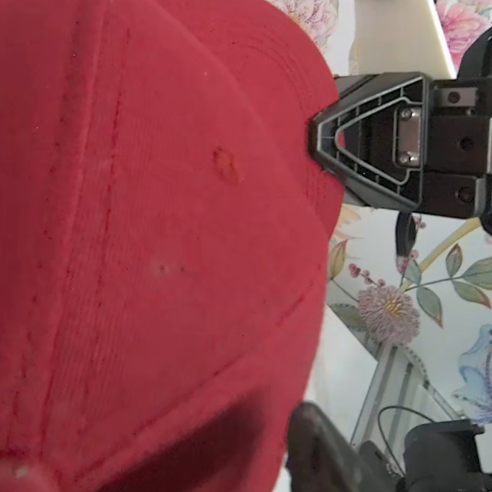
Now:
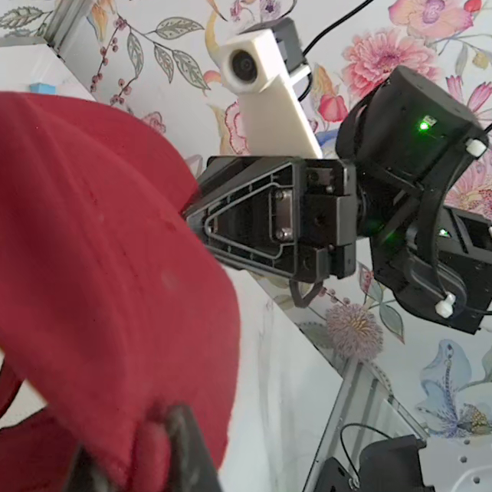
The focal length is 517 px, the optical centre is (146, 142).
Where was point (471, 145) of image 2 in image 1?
moved
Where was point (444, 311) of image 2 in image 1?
moved
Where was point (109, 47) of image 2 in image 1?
hidden
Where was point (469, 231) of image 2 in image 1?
moved
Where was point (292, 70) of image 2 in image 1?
moved
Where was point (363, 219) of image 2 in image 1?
moved
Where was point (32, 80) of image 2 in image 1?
hidden
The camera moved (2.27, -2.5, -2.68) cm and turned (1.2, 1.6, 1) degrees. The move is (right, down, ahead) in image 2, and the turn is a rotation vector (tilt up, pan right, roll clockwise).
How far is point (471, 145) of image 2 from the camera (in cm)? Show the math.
Match in image 1: it moved, so can't triangulate
Depth by eye ~ 32.6 cm
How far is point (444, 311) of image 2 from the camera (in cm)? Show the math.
Match in image 1: it moved, so can't triangulate
Depth by eye ~ 33.6 cm
